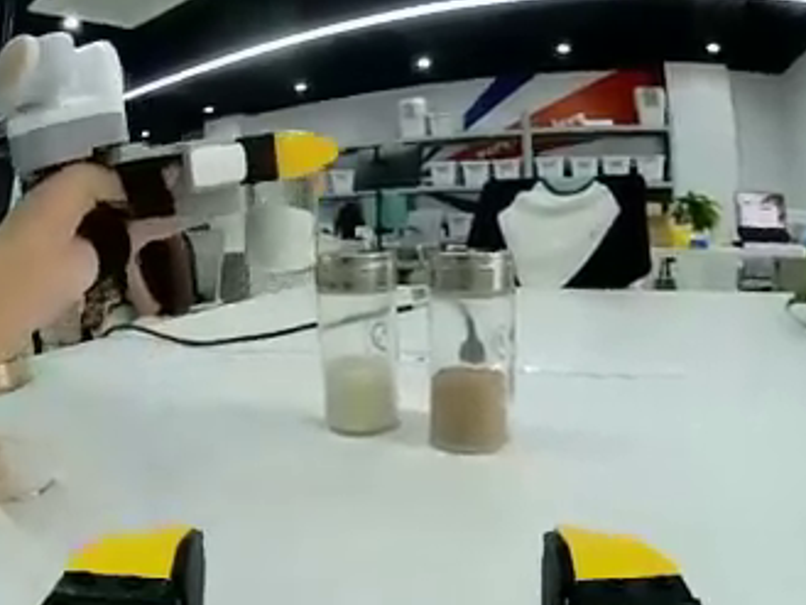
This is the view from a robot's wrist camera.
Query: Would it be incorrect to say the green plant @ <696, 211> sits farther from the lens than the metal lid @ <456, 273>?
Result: no
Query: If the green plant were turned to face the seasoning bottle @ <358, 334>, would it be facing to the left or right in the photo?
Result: left
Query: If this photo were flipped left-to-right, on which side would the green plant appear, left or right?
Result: left
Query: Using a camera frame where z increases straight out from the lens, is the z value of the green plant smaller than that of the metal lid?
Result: no
